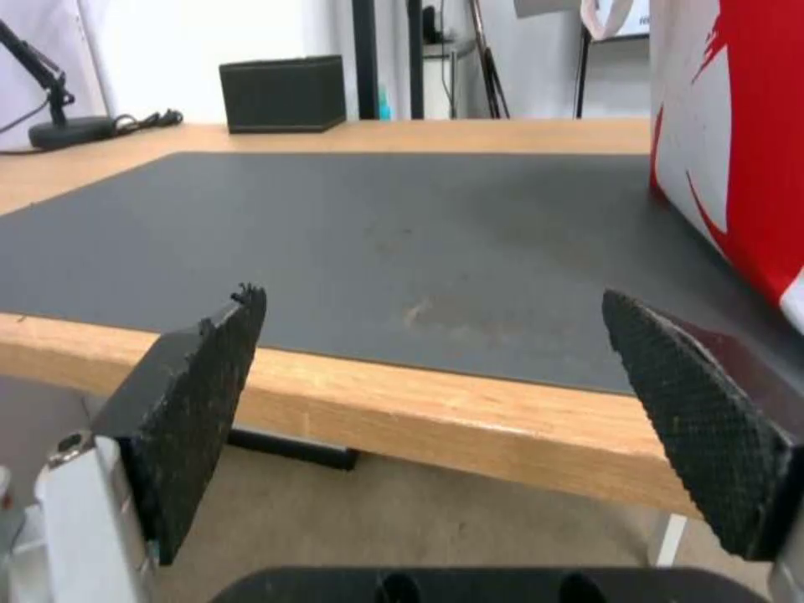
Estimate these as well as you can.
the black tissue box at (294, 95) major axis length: 22 cm
